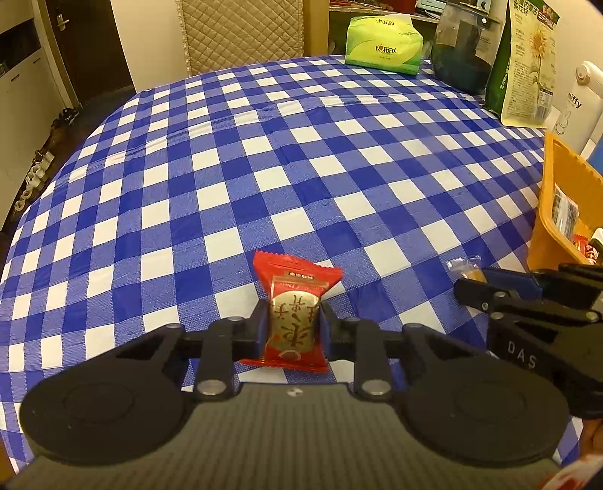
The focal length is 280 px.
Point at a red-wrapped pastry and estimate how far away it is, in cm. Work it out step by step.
Location: (294, 283)
Endpoints: (284, 367), (299, 258)
Span in pixels = √((299 − 284)² + (367 − 258)²) = 110 px
Real span ≈ 6.2 cm
Distance = focal length × real span / span in pixels = 280 × 6.2 / 110 = 15.8 cm
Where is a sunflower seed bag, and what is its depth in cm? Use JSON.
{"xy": [511, 96], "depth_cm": 31.1}
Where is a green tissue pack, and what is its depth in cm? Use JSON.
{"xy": [388, 43], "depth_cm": 37.4}
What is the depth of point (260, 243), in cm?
21.1
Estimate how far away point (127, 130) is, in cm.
32.2
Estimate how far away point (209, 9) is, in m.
0.676
